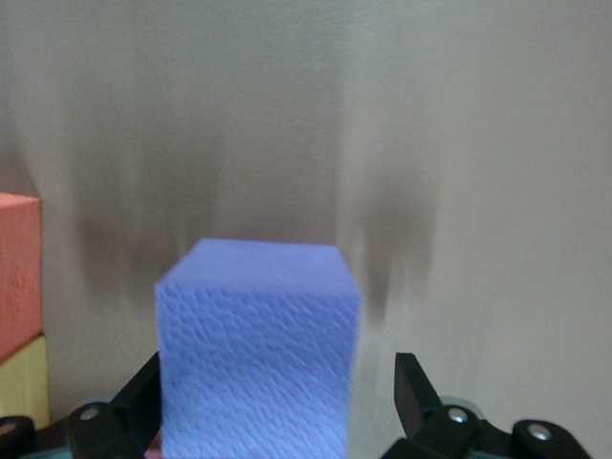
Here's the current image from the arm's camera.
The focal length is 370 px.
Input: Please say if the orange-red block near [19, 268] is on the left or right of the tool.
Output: left
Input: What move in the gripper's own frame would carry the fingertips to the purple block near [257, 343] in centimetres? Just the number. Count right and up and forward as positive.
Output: [-0.5, 3.4, -5.2]
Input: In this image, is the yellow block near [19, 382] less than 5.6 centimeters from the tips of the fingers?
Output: no
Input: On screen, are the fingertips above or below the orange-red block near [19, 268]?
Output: below
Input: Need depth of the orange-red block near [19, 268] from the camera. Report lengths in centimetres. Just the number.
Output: 14.9
